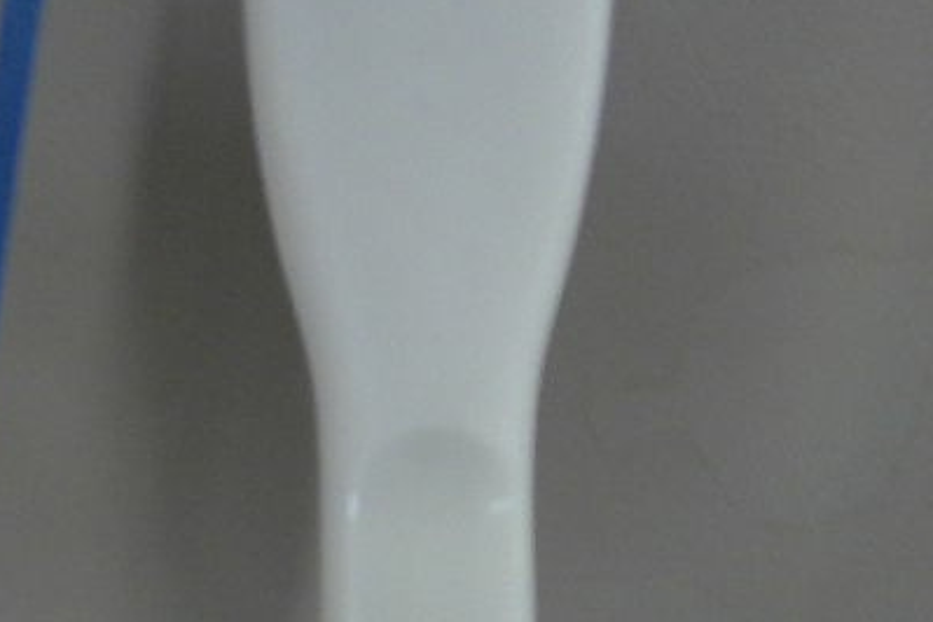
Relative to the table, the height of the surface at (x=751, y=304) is 0.0 centimetres.
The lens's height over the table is 26.6 centimetres.
